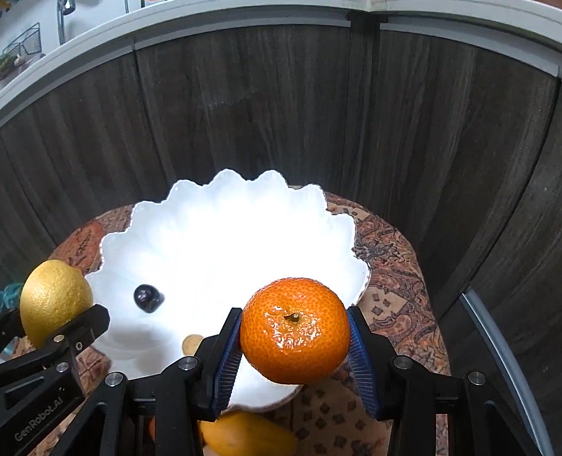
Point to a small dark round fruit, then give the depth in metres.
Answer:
(147, 297), 0.243 metres

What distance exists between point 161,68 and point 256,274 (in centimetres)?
39.5

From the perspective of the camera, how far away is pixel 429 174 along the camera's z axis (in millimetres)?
353

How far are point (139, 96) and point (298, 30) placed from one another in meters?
0.310

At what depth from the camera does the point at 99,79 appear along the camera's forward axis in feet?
1.096

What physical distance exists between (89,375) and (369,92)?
65.8cm

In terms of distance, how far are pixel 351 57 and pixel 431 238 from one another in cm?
37.7

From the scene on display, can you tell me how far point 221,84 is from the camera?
41.6cm

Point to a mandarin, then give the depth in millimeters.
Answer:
(295, 329), 88 millimeters

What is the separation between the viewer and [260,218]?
0.321 metres

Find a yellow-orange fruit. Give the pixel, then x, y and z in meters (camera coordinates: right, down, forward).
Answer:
(244,439), at (-0.029, 0.150, 0.139)

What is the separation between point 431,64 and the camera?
0.898ft

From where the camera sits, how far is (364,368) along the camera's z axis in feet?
0.243

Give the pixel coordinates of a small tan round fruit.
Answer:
(192, 343)

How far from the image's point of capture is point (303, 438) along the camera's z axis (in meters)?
0.159

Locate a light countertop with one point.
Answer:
(247, 1)

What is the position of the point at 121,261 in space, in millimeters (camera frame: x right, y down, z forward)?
(-188, 36, 262)

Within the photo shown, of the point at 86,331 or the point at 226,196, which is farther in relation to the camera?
the point at 226,196

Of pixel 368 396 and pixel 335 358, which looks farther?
pixel 335 358

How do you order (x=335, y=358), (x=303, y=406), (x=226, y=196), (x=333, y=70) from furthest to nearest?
(x=333, y=70)
(x=226, y=196)
(x=303, y=406)
(x=335, y=358)

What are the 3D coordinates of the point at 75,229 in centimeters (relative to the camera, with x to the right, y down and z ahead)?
(-53.2, -0.7, 51.7)

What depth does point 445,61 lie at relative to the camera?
24.5cm
